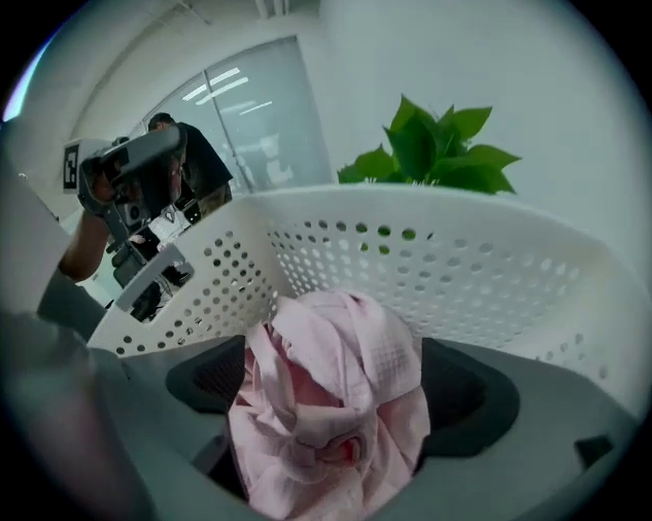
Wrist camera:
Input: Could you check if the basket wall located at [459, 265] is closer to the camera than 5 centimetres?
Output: No.
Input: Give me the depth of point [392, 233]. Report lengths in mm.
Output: 116 millimetres.
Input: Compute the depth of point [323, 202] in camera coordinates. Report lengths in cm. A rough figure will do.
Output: 13 centimetres.
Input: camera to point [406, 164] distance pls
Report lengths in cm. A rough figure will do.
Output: 18 centimetres.
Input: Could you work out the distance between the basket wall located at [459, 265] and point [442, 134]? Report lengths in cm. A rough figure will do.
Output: 17 centimetres.
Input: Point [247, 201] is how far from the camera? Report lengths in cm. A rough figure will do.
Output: 17 centimetres.
